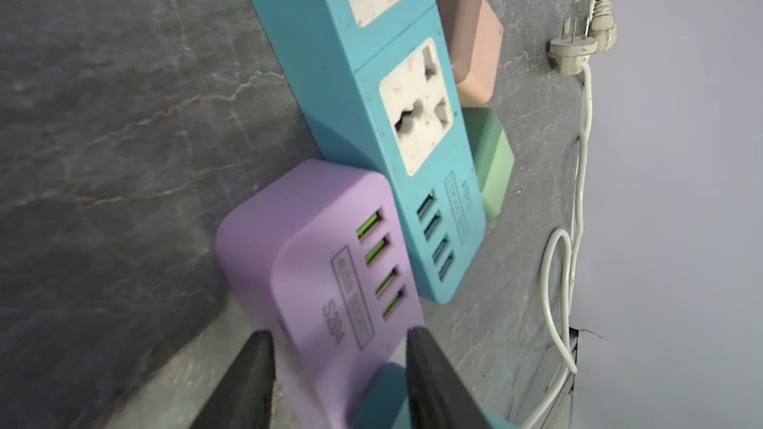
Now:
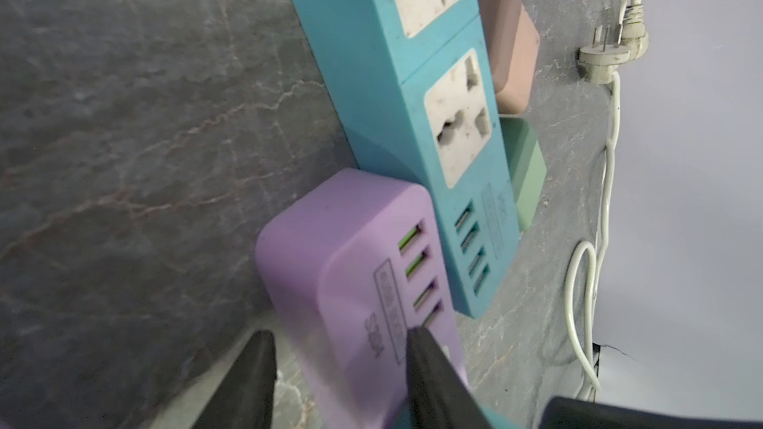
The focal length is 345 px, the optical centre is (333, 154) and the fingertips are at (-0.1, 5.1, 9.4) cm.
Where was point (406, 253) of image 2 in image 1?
[366, 241]
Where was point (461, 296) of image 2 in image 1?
[425, 281]
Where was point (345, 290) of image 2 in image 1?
[301, 277]
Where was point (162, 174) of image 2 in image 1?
[112, 166]
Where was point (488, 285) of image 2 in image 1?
[454, 271]
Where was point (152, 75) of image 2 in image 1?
[97, 66]
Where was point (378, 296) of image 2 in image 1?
[337, 282]
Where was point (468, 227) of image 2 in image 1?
[431, 215]
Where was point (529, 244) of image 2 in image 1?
[503, 232]
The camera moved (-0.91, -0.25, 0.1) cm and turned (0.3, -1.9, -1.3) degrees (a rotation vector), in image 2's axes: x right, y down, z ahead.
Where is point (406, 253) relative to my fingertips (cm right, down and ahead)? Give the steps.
In image 1: (366, 241)
Lens distortion: small
Without the rotation = (366, 241) rotated by (-0.3, 1.9, 1.3) degrees = (376, 244)
Disparity in x = 376 - 406 = -30 px
Pixels from centre = 376 - 333 = 43 px
Depth = (focal length × move right - pixels from centre × move ahead) / disparity = (345 × (-0.91) - 43 × 0.1) / (-30) = (-313.95 - 4.3) / (-30) = -318.25 / (-30) = 10.6 cm
Right of the camera = (x - centre x) × depth / focal length = (406 - 333) × 10.6 / 345 = 2.2 cm
Down from the camera = (y - centre y) × depth / focal length = (253 - 154) × 10.6 / 345 = 3.0 cm
Offset = (right, down, depth) - fingertips = (2.2, 3.0, 10.6) - (-0.1, 5.1, 9.4) = (2.3, -2.1, 1.2) cm
Would the fingertips close on that exact spot? no
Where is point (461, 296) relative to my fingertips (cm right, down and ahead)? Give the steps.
In image 1: (425, 281)
Lens distortion: small
Without the rotation = (425, 281) rotated by (-0.3, 1.9, 1.3) degrees = (435, 286)
Disparity in x = 435 - 461 = -26 px
Pixels from centre = 435 - 333 = 102 px
Depth = (focal length × move right - pixels from centre × move ahead) / disparity = (345 × (-0.91) - 102 × 0.1) / (-26) = (-313.95 - 10.2) / (-26) = -324.15 / (-26) = 12.5 cm
Right of the camera ≈ 4.6 cm
Down from the camera ≈ 4.8 cm
Offset = (right, down, depth) - fingertips = (4.6, 4.8, 12.5) - (-0.1, 5.1, 9.4) = (4.7, -0.3, 3.1) cm
Would the fingertips close on that exact spot? no
